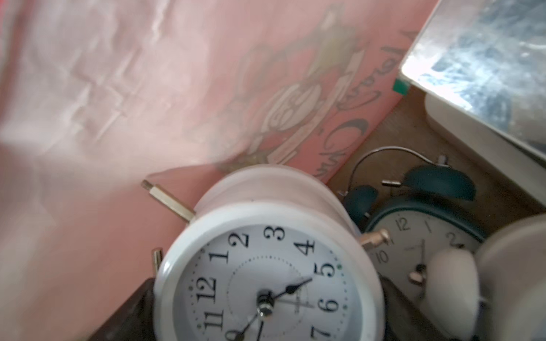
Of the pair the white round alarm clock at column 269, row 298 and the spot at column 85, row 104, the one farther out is the white round alarm clock at column 269, row 298.
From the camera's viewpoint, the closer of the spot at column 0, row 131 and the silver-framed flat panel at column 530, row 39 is the spot at column 0, row 131.
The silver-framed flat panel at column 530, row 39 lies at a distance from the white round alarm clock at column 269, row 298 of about 136 mm.
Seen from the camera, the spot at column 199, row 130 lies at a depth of 102 mm.
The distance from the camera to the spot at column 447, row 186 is 148 mm.
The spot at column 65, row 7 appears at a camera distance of 52 mm.
